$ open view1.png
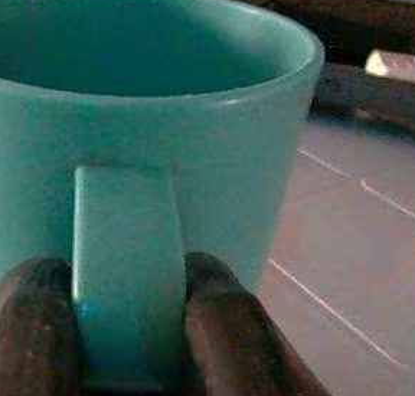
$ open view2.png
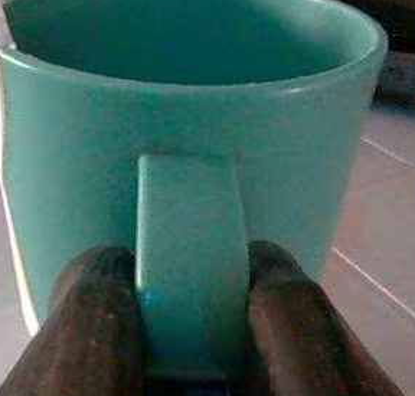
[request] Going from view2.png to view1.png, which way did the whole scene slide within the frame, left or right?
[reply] left
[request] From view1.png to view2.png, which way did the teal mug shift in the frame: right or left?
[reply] right
